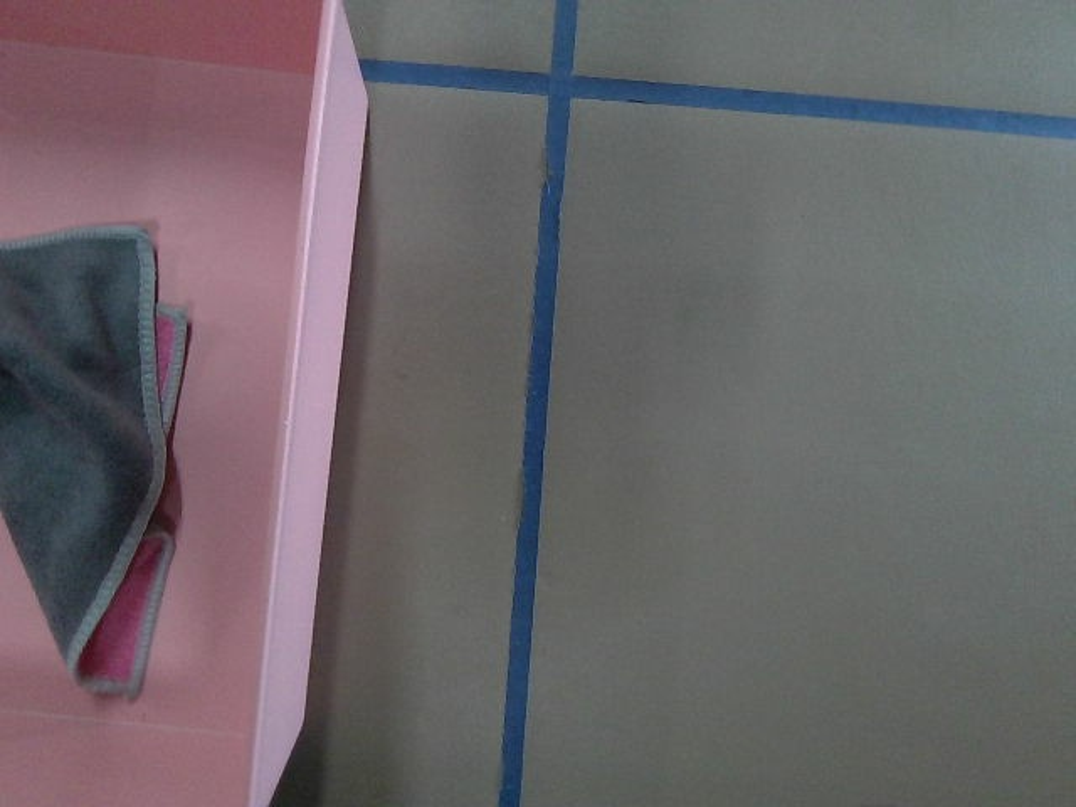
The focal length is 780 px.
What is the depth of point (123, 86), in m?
0.35
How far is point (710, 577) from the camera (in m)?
0.37
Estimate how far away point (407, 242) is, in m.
0.36
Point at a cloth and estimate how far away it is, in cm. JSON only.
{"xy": [78, 469], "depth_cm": 32.9}
